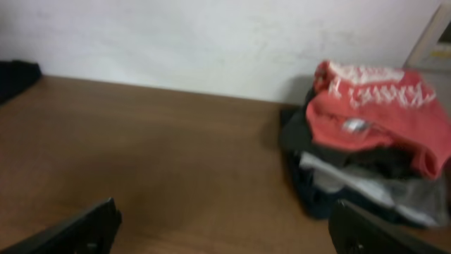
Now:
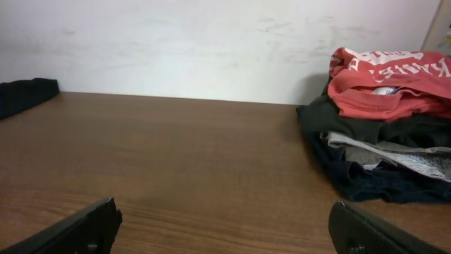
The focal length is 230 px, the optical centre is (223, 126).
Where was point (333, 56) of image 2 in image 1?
[318, 67]
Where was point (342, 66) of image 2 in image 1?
[325, 82]
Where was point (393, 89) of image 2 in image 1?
[363, 123]
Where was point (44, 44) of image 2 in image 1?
[17, 24]
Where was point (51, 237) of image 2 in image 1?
on the gripper
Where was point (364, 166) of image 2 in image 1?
[328, 190]
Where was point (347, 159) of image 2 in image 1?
[315, 182]
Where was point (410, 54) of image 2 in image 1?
[392, 73]
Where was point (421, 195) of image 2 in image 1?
hidden
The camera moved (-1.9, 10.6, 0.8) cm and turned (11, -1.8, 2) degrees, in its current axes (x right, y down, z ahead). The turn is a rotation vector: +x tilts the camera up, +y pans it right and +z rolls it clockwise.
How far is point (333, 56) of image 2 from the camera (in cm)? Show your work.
Match in image 1: (318, 67)
Lens distortion: small
With the camera's turn undone = (318, 67) rotated by (-11, 1.8, -2) degrees = (322, 109)
Parallax in y = 109 - 56 = 53 px
Pixels from centre = 109 - 126 = -17 px
Depth = (focal length · move down - pixels from centre · move ahead) / parallax = (230 · 10.6 - (-17) · 0.8) / 53 = (2438 - (-13.6)) / 53 = 2451.6 / 53 = 46.3 cm
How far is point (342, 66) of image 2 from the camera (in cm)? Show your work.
Match in image 1: (325, 82)
Lens distortion: small
With the camera's turn undone = (325, 82) rotated by (-11, 1.8, -2) degrees = (331, 123)
Parallax in y = 123 - 66 = 57 px
Pixels from centre = 123 - 126 = -3 px
Depth = (focal length · move down - pixels from centre · move ahead) / parallax = (230 · 10.6 - (-3) · 0.8) / 57 = (2438 - (-2.4)) / 57 = 2440.4 / 57 = 42.8 cm
